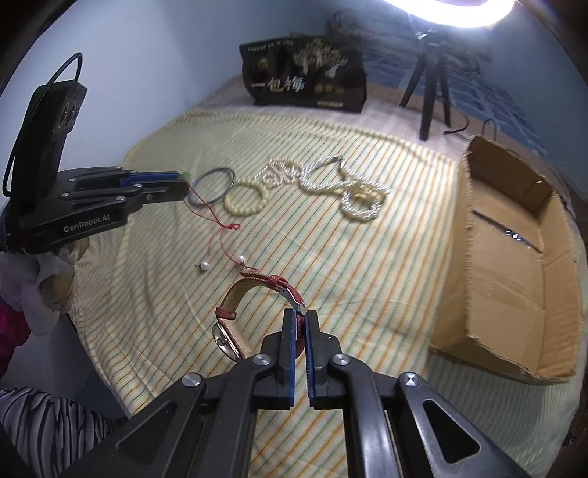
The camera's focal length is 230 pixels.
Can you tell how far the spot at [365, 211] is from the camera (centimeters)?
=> Approximately 22.1 cm.
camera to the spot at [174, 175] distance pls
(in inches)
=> 6.9 in from the camera.
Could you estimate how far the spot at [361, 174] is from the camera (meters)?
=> Depth: 0.257 m.
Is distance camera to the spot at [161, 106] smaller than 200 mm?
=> Nope
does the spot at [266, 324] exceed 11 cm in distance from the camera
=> Yep
